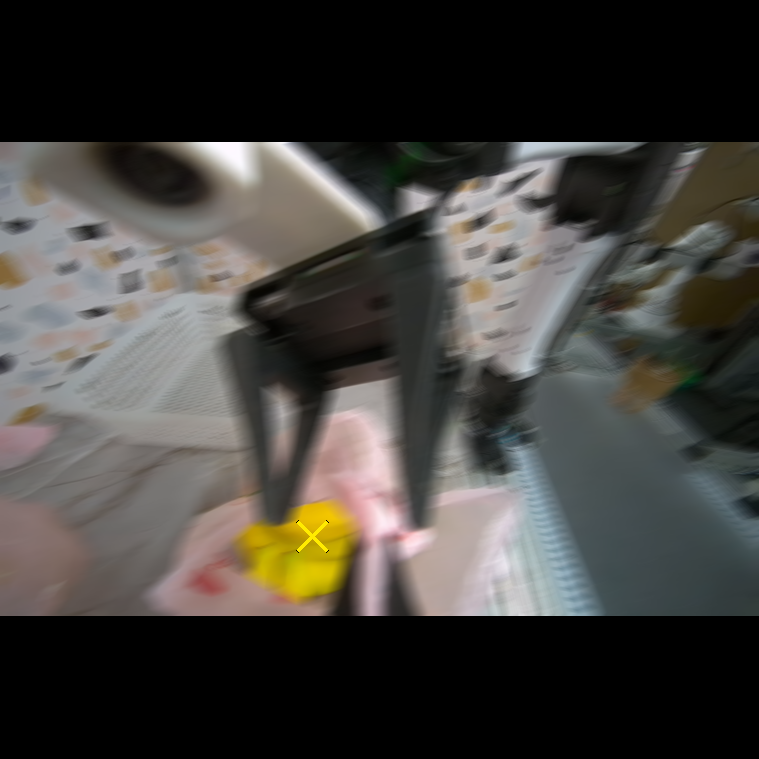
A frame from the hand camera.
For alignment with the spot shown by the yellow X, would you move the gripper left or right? That's left.
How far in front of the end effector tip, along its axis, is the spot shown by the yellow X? 4.8 in from the fingertips.
